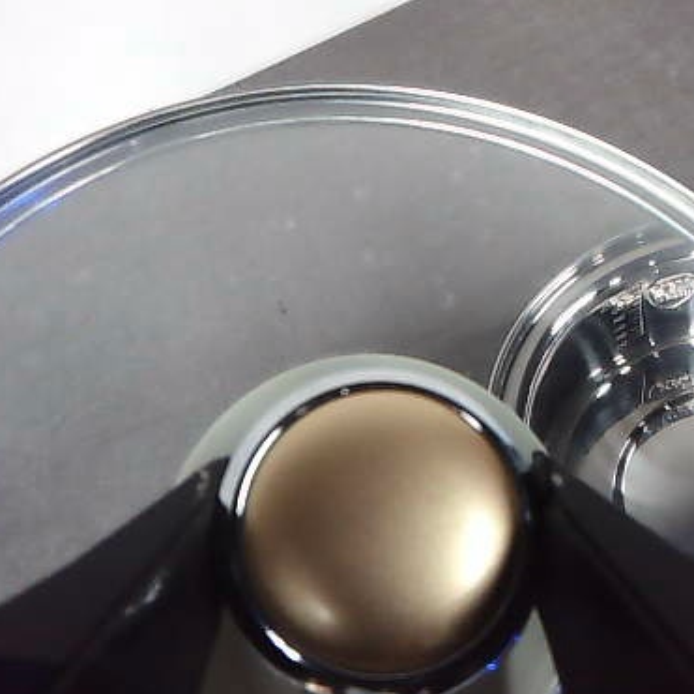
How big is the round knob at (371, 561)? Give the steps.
True size ≈ 3.6 cm
Opposite edges: (346, 670), (412, 389)
Size in pixels = √((412 - 346)² + (670 - 389)²) = 289 px
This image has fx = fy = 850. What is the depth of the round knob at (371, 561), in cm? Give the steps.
Depth = focal length × true size / size in pixels = 850 × 3.6 / 289 = 10.6 cm
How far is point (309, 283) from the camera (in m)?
0.66
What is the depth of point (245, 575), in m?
0.11
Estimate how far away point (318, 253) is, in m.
0.68
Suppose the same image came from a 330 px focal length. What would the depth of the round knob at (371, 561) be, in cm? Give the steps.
Depth = focal length × true size / size in pixels = 330 × 3.6 / 289 = 4.1 cm
